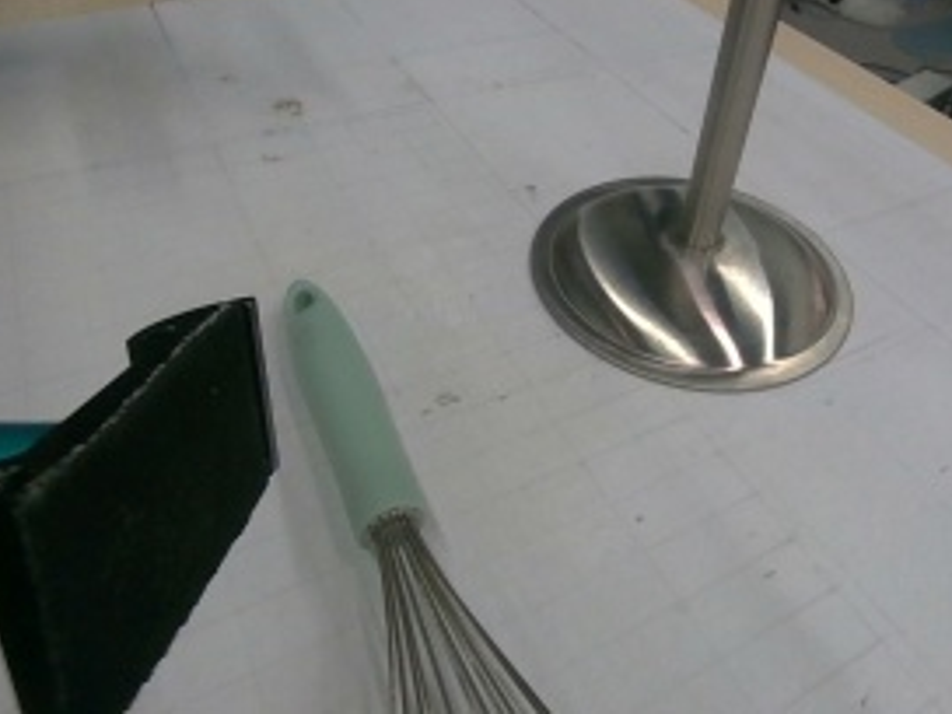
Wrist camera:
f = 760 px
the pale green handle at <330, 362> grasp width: 2.1 centimetres.
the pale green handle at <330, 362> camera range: 26.4 centimetres.
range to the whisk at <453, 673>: 21.0 centimetres.
